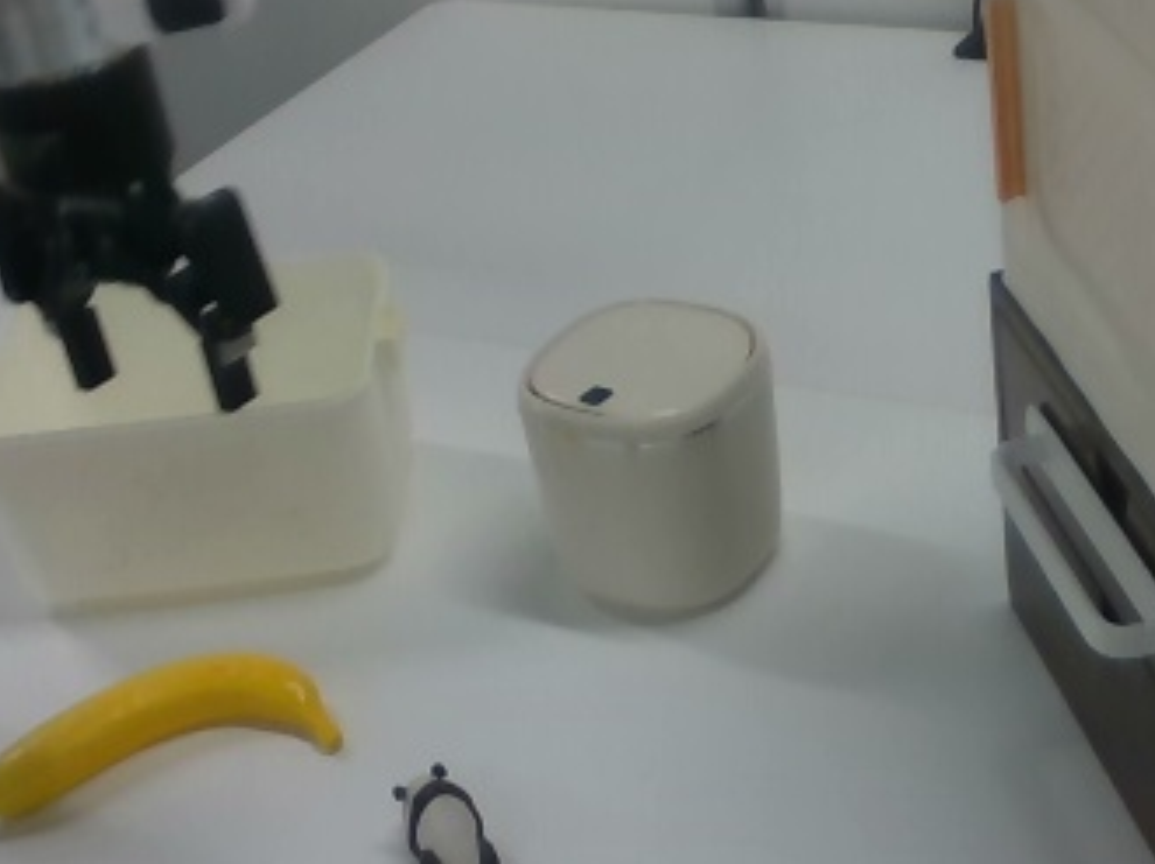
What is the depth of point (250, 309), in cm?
94.2
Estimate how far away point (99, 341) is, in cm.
102.4
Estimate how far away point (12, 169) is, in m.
0.924
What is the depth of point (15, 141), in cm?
91.1
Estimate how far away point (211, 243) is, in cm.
92.2
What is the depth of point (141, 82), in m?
0.922
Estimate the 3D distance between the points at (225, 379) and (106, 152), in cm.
11.6
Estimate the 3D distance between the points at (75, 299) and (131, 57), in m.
0.132
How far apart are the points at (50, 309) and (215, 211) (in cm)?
12.5
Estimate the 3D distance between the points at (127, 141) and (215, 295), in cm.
7.5
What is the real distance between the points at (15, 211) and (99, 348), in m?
0.077
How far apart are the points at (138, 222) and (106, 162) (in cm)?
3.3
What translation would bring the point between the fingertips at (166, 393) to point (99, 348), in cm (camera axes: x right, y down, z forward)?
-3.7, -2.3, 1.9
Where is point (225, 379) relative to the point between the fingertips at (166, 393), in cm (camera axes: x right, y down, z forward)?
3.7, -0.5, -3.8
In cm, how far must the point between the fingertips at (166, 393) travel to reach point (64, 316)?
6.0
